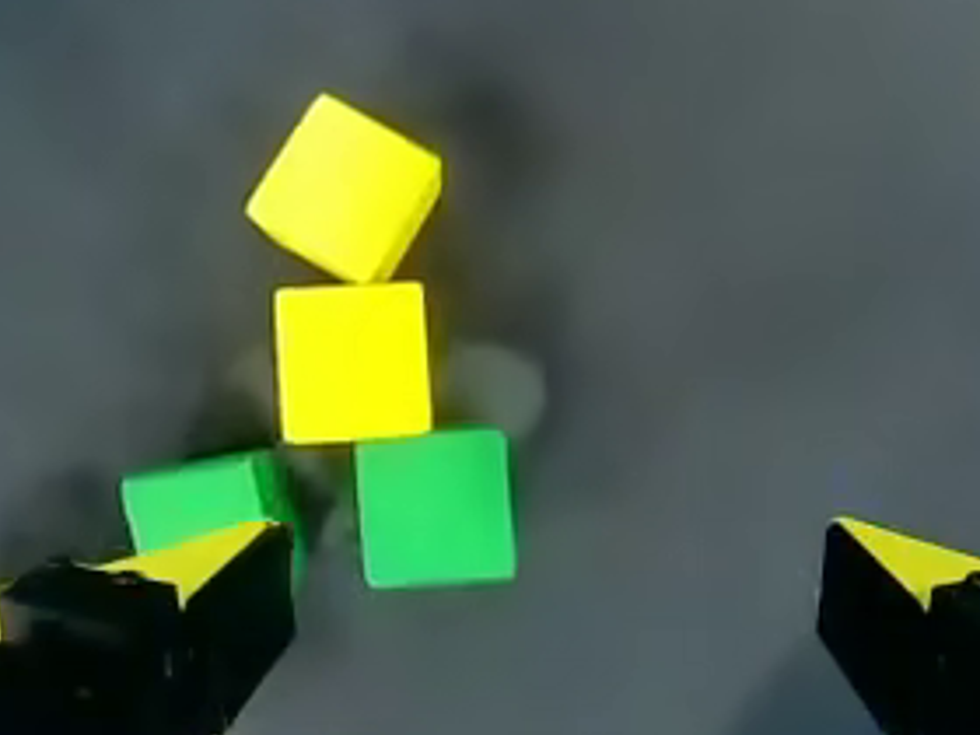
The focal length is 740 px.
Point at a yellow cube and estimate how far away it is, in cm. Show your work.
Location: (344, 194)
Edges: (309, 258), (385, 128)
Size in the image = √((385 - 309)² + (258 - 128)²) = 151 px
Actual size ≈ 2.9 cm
Distance from the camera = focal length · actual size / size in the image = 740 · 2.9 / 151 = 14.2 cm
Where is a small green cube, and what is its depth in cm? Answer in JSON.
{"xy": [432, 491], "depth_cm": 13.2}
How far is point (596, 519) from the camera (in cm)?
16.5
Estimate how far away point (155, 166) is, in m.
0.16
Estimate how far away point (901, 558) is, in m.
0.09
